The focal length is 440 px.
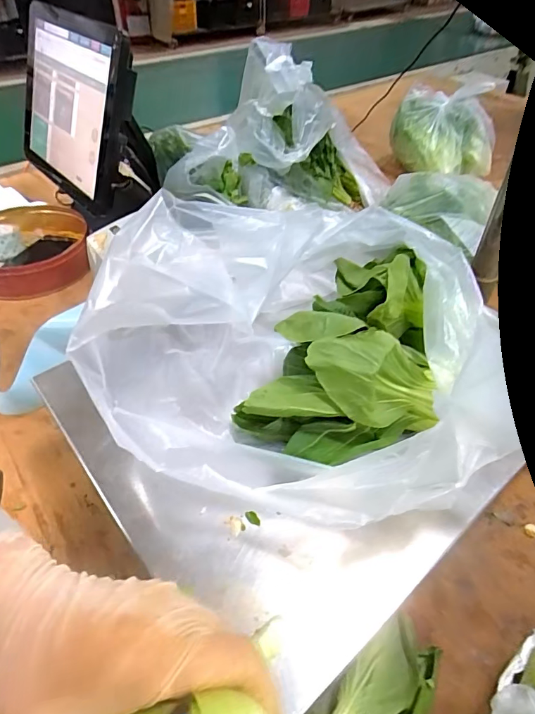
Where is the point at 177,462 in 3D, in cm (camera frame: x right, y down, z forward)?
(-7.3, 8.6, 35.7)

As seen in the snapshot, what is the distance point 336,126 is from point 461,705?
93.2 centimetres

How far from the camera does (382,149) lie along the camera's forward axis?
4.422 feet

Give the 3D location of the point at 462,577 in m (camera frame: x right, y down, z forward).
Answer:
(0.208, 0.234, 0.470)

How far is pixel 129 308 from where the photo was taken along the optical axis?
37.7cm

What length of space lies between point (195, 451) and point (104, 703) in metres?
0.20

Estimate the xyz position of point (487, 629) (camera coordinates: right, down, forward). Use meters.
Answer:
(0.216, 0.268, 0.434)

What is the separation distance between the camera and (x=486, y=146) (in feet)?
3.43

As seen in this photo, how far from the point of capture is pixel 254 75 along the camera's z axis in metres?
1.09

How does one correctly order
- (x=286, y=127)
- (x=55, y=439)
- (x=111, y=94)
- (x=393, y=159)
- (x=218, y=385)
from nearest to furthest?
(x=218, y=385) → (x=55, y=439) → (x=111, y=94) → (x=286, y=127) → (x=393, y=159)

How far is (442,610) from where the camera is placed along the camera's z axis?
0.45 m

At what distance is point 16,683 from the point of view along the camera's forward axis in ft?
0.56

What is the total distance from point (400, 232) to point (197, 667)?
1.388 ft

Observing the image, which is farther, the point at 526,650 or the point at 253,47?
the point at 253,47

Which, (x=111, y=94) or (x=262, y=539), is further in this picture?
(x=111, y=94)

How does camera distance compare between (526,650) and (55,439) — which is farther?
(55,439)

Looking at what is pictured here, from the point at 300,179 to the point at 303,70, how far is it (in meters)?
0.37

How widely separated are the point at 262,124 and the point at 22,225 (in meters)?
0.56

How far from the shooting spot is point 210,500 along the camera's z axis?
1.266 ft

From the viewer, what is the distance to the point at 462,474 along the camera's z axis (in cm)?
31.1

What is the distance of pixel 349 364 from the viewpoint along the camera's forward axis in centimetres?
37.7

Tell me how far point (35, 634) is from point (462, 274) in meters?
0.40

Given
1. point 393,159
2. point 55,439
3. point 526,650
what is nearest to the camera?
point 526,650
